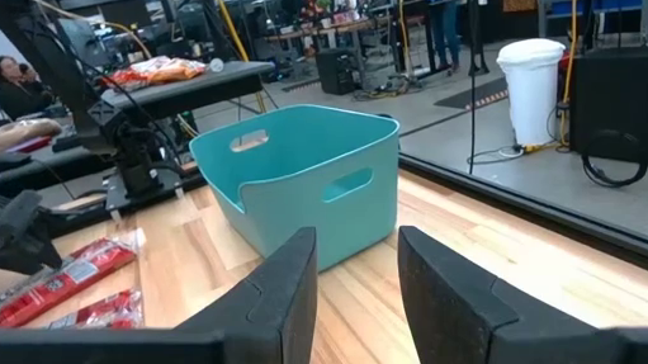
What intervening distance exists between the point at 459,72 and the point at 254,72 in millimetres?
4351

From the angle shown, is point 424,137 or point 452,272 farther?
point 424,137

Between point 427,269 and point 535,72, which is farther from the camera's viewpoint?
point 535,72

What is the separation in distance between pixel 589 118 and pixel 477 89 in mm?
2038

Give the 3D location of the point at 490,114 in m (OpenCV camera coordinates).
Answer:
(1.362, -0.553, 3.342)

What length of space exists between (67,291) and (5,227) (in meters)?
0.099

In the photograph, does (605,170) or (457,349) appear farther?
(605,170)

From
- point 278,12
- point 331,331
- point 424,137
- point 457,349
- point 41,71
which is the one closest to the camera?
point 457,349

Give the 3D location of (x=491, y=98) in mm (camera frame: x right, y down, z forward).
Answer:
(1531, -768, 3725)

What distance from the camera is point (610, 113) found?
6.743 ft

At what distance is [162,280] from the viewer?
0.476 meters

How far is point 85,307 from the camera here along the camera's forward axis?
1.487 ft

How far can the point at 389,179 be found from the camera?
1.380 feet

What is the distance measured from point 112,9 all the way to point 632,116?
4.722 m

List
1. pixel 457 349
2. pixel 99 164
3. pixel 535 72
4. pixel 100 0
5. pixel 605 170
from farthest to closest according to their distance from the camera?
pixel 100 0 → pixel 535 72 → pixel 605 170 → pixel 99 164 → pixel 457 349

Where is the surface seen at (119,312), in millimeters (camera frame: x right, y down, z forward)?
(-216, 138, 434)

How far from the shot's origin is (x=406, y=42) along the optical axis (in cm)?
449.8

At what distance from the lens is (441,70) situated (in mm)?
4835

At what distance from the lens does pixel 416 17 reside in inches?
170.22

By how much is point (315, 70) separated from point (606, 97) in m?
3.782

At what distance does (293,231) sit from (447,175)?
0.246 metres

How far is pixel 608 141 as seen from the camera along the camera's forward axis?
2.111m

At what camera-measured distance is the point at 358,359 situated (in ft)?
1.035
